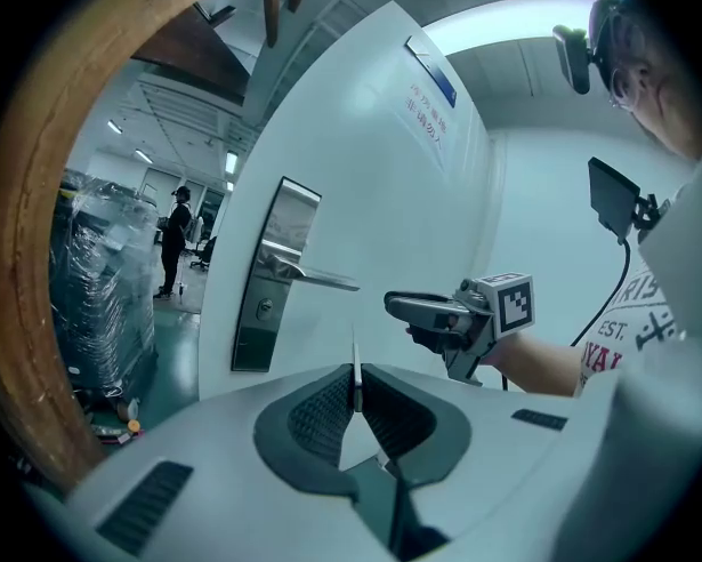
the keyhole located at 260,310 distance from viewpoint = 26 cm
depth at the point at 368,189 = 32 cm
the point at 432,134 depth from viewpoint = 37 cm
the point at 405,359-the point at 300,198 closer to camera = The point at 300,198
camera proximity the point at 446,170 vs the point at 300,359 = The point at 300,359
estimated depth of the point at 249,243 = 23 cm
